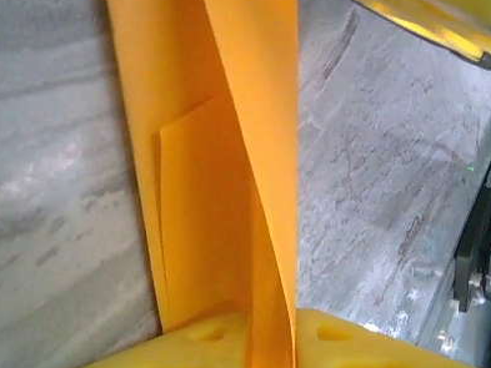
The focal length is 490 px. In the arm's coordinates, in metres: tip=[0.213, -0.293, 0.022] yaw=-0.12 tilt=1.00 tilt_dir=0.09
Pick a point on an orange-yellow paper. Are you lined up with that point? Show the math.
Orange-yellow paper: pixel (201, 1)
Spot straight below the gripper: (266, 335)
Gap right in the picture: about -0.007 m
Gap up in the picture: about 0.061 m
Picture right, in the arm's axes = (cos(yaw), sin(yaw)) = (cos(-0.12), sin(-0.12)) = (0.993, -0.120)
Picture up, in the arm's axes = (-sin(yaw), cos(yaw)) = (0.120, 0.993)
Move = gap right * picture right + gap up * picture up = -0.007 * (0.993, -0.120) + 0.061 * (0.120, 0.993) = (0.000, 0.061) m
New position = tip + move = (0.213, -0.293) + (0.000, 0.061) = (0.213, -0.232) m
Distance to move = sqrt(0.000^2 + 0.061^2) = 0.061 m
Lined up (within 0.02 m)? 0.061 >= 0.02, so no
